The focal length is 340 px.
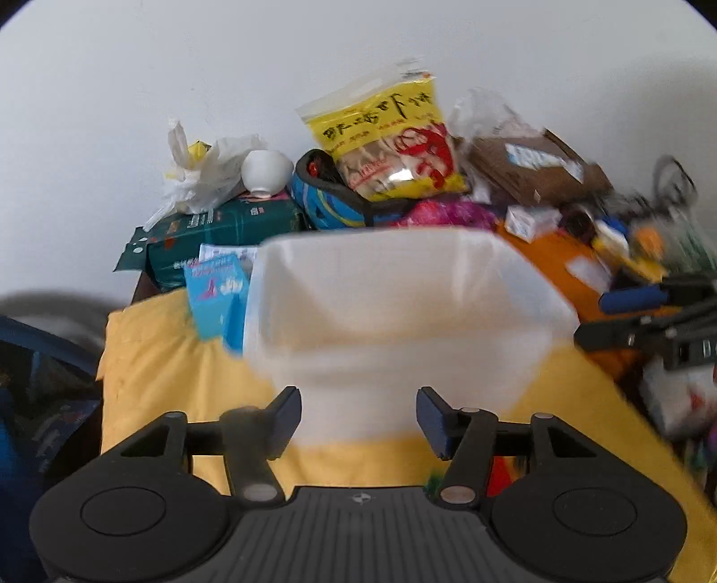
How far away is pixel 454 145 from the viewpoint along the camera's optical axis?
53.5 centimetres

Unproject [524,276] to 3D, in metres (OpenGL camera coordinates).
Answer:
(0.169, 0.043, -0.309)

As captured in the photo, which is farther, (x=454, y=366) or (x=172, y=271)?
(x=172, y=271)

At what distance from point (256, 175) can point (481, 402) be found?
1.618 feet

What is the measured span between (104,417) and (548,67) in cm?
110.9

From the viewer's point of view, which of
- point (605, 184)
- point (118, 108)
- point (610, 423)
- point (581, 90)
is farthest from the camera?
point (581, 90)

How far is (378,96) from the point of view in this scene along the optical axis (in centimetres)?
54.1

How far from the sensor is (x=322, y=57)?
489 mm

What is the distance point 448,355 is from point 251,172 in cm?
47.6

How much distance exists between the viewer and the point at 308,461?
0.283 metres

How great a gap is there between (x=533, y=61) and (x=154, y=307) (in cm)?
95.0

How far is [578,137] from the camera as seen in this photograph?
70.6 cm

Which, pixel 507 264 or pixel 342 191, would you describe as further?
pixel 342 191

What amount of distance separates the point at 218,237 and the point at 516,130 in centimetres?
65.4

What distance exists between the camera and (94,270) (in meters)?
0.593

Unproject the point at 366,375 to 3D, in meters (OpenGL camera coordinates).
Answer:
(0.006, -0.040, -0.232)

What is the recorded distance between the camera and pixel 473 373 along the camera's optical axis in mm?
255

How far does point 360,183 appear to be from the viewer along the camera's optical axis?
0.563 m

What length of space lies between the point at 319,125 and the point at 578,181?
0.502 m

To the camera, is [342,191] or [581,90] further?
[581,90]

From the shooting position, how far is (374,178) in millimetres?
552

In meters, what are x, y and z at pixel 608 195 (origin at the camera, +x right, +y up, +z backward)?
(0.500, 0.246, -0.493)

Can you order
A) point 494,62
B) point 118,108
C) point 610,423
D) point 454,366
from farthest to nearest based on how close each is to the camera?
point 494,62
point 118,108
point 610,423
point 454,366
